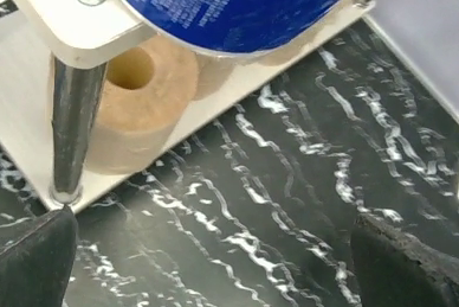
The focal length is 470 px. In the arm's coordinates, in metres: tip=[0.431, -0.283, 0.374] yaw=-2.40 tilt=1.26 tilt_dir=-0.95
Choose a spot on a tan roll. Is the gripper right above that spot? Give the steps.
Tan roll: pixel (142, 102)
Going straight down, the gripper lands at: (87, 301)
Error right in the image ~ 0.008 m
Error up in the image ~ 0.134 m
Image right, in the arm's axes = (cos(yaw), sin(yaw)) = (cos(-2.40), sin(-2.40)) = (-0.737, -0.675)
Image up, in the arm's axes = (-sin(yaw), cos(yaw)) = (0.675, -0.737)
Move = error right * image right + error up * image up = 0.008 * (-0.737, -0.675) + 0.134 * (0.675, -0.737) = (0.085, -0.104) m
Goal = tip + move = (0.431, -0.283) + (0.085, -0.104) = (0.516, -0.387) m
Distance to move = sqrt(0.085**2 + (-0.104)**2) = 0.134 m
Lined up (within 0.02 m)? 0.134 >= 0.02, so no
